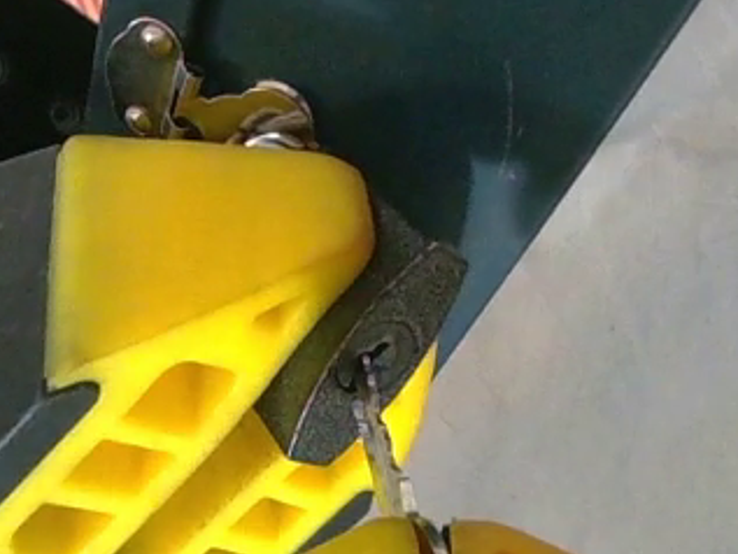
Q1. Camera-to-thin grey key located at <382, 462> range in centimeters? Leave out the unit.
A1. 10.8

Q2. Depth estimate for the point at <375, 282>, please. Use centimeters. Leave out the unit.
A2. 11.0

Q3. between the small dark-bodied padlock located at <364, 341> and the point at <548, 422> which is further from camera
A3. point at <548, 422>

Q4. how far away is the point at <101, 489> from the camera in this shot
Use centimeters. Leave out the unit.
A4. 11.2

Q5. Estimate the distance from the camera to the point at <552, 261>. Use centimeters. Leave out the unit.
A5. 25.7

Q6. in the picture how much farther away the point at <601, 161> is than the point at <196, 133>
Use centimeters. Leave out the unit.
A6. 10.3

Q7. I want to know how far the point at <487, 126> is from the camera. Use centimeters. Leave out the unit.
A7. 11.9

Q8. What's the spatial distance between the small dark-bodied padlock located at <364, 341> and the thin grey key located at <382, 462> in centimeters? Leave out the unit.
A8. 1.4

